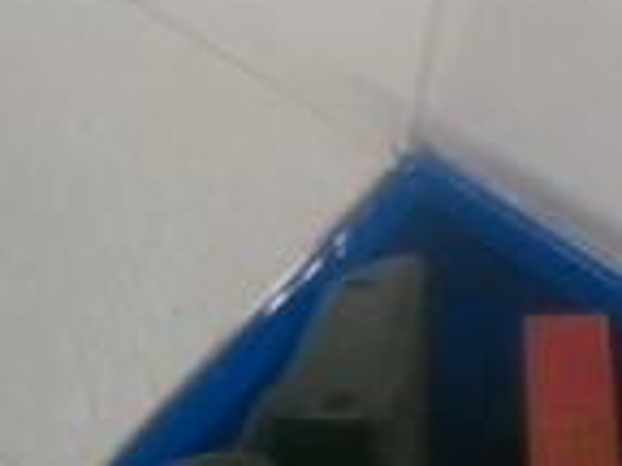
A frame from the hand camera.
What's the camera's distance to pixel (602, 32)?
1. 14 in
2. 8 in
2
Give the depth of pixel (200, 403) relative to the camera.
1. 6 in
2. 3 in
1
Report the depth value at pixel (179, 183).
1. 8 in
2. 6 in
1
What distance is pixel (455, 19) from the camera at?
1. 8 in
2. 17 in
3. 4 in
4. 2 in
1
